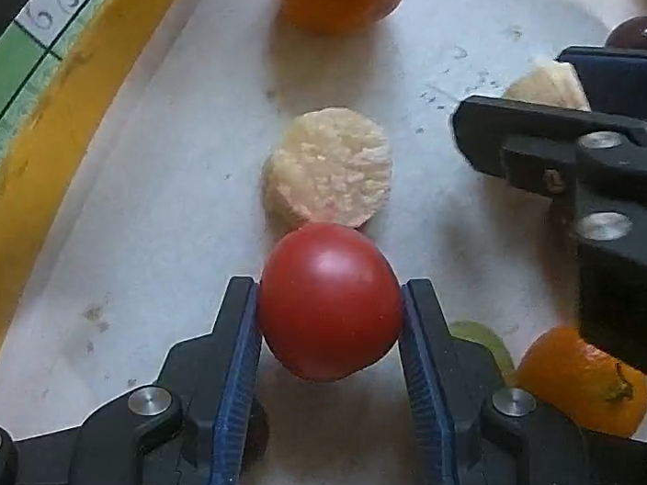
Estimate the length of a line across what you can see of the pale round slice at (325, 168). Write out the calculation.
Actual size ≈ 3.1 cm
Edges: (262, 173), (391, 164)
Apparent size = √((391 − 262)² + (173 − 164)²) = 129 px
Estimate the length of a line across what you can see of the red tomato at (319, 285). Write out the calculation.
Actual size ≈ 3.1 cm
Edges: (292, 231), (361, 369)
Apparent size = √((361 − 292)² + (369 − 231)²) = 154 px
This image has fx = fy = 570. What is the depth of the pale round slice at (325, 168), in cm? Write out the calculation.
Distance = focal length × actual size ÷ apparent size = 570 × 3.1 ÷ 129 = 13.7 cm
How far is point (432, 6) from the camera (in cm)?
16.3
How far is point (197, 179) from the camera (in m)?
0.142
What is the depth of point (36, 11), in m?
0.139
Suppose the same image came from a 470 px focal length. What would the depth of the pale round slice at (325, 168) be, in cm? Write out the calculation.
Distance = focal length × actual size ÷ apparent size = 470 × 3.1 ÷ 129 = 11.3 cm
